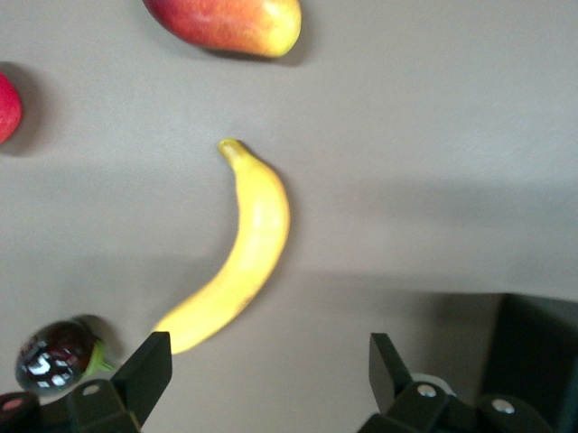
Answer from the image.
Operator: If a loop walks image rows from top to bottom, which of the banana @ x=249, y=253 or the mango @ x=226, y=20 does it hit first?
Options: the mango | the banana
Robot: the mango
Operator: After applying np.flipud to the image, which would appear lower, the banana @ x=249, y=253 or the mango @ x=226, y=20?
Options: the mango | the banana
Robot: the mango
